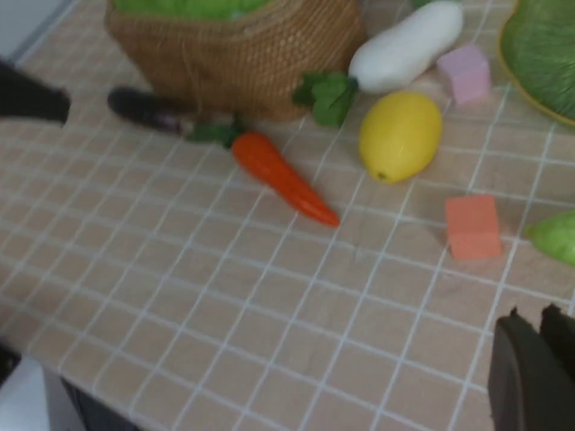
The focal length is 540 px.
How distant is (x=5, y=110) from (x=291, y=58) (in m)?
0.243

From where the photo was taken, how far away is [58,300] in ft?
1.833

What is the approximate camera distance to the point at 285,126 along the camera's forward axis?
57.6 centimetres

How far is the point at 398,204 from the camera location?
1.525ft

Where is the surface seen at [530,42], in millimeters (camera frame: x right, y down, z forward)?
(222, -158, 490)

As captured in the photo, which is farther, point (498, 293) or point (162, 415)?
point (162, 415)

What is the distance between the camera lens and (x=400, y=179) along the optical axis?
0.459 metres

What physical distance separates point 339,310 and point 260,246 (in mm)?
106

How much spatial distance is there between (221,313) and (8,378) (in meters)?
0.226

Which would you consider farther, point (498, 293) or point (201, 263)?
point (201, 263)

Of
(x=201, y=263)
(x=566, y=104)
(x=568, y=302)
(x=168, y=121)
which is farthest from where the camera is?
(x=168, y=121)

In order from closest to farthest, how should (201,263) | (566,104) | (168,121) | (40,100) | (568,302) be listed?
(568,302) → (40,100) → (566,104) → (201,263) → (168,121)

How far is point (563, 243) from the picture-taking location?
1.159ft

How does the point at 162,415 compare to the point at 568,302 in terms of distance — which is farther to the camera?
the point at 162,415

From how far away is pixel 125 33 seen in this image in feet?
1.928

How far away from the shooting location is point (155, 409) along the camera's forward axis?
446 millimetres

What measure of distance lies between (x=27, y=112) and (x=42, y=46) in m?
0.611

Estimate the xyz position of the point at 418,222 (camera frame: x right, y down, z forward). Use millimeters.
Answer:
(110, 6, 447)

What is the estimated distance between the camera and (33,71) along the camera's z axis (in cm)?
88.9

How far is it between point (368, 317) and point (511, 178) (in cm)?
16.5

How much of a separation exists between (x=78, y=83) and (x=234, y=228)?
43.1 cm

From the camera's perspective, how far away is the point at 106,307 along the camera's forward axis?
1.733 feet

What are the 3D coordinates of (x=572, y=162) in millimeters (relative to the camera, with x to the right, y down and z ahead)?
(227, -42, 424)
